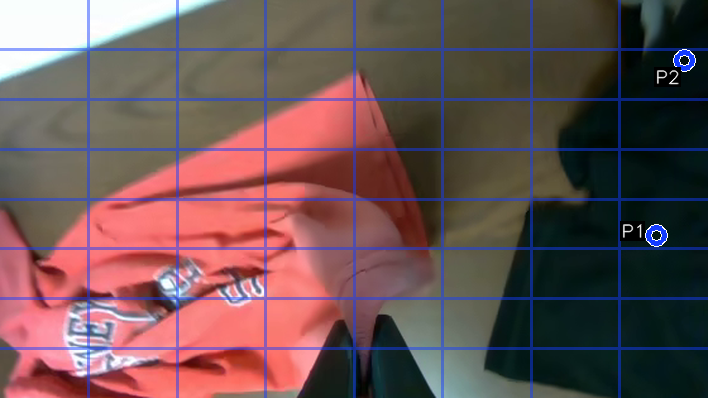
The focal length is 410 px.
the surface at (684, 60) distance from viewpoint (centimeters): 29
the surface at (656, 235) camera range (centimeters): 30
